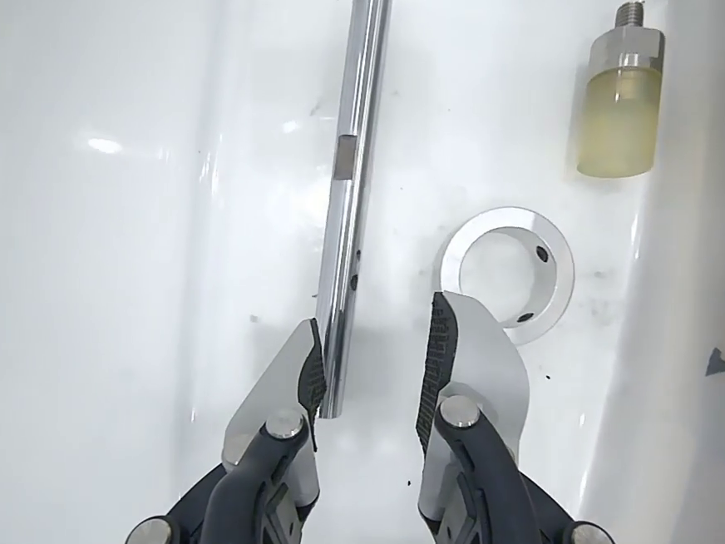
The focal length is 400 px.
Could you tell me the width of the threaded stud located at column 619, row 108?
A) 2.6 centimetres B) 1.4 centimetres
A) 2.6 centimetres

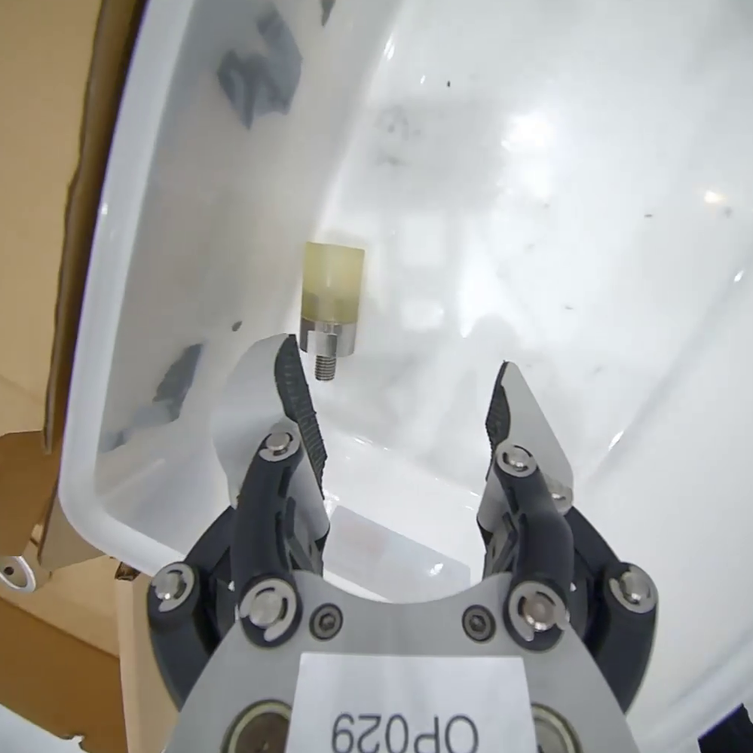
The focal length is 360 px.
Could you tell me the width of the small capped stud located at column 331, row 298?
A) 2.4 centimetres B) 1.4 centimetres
A) 2.4 centimetres

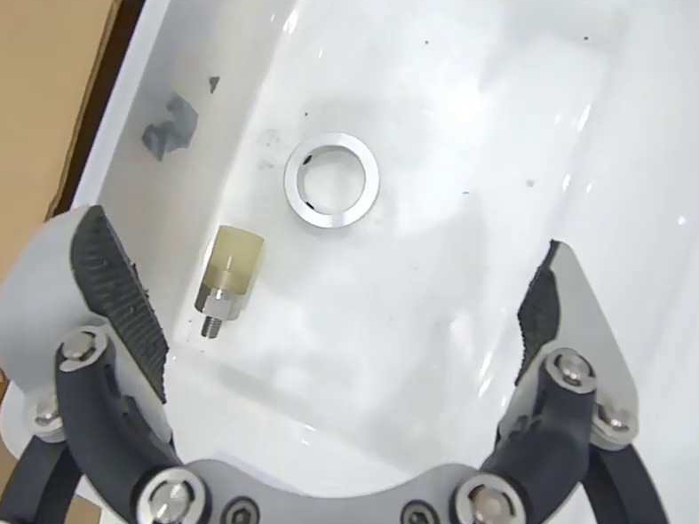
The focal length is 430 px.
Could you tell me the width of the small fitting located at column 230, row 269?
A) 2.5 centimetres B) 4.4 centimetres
A) 2.5 centimetres

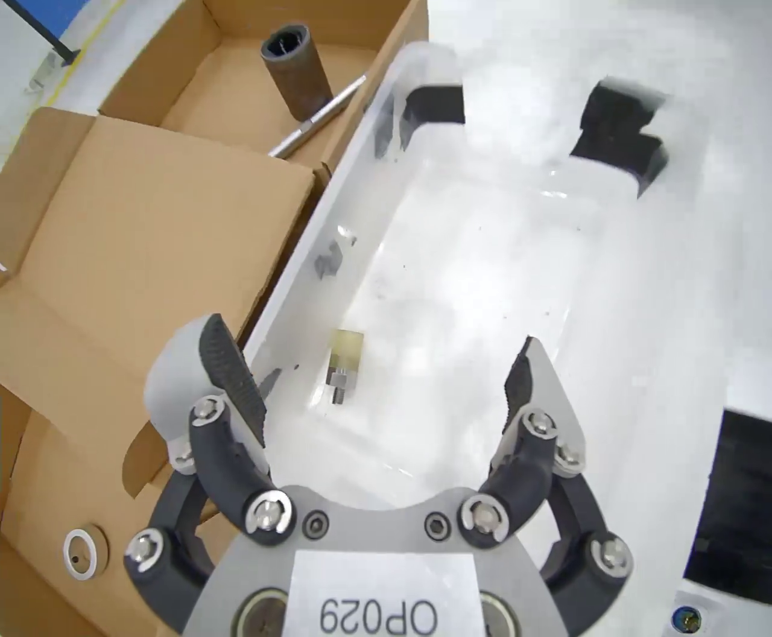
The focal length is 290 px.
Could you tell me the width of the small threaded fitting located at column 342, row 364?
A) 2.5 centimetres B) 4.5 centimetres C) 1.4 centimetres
A) 2.5 centimetres

